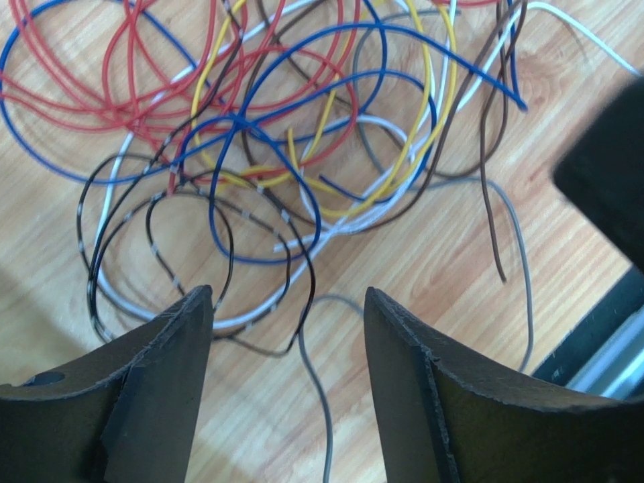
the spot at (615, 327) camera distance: 23.4 cm
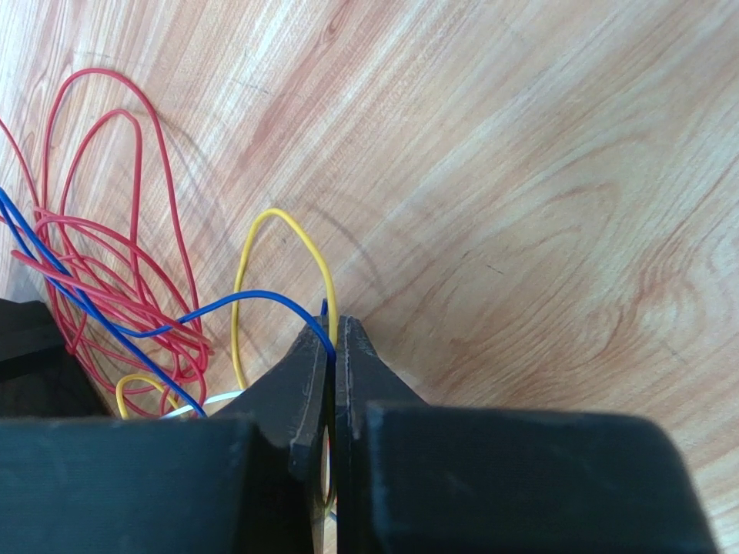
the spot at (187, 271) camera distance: 18.8 cm
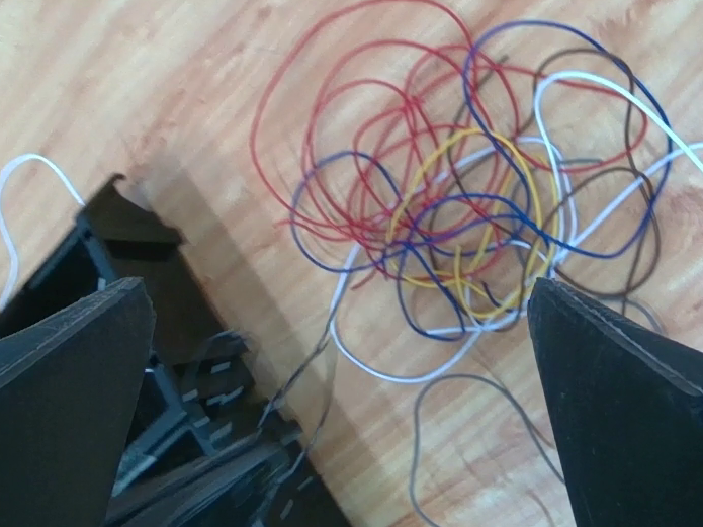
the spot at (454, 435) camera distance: 36.7 cm
